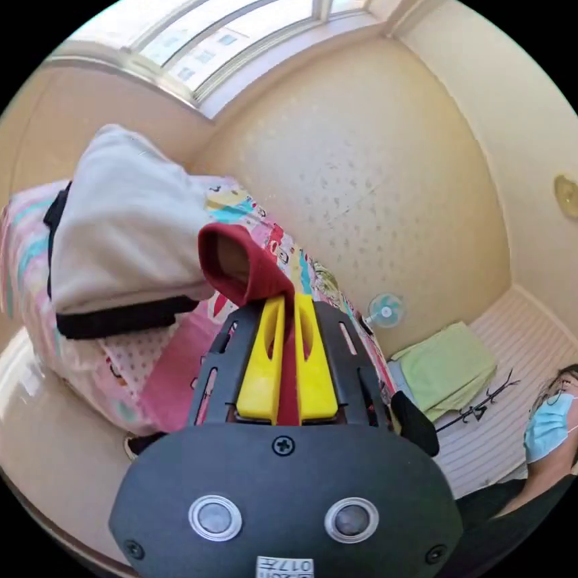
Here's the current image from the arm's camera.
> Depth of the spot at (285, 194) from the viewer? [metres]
I'd estimate 1.67 m.
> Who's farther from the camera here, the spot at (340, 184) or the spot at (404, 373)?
The spot at (404, 373) is farther.
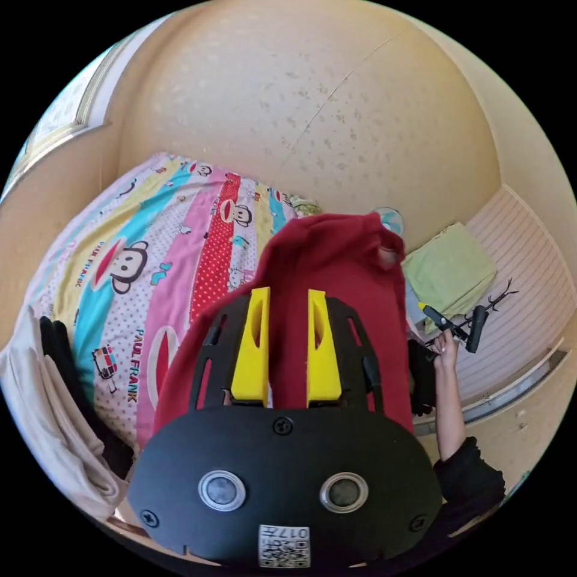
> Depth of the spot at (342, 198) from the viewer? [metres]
I'd estimate 1.35 m.
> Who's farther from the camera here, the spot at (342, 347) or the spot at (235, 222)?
The spot at (235, 222) is farther.
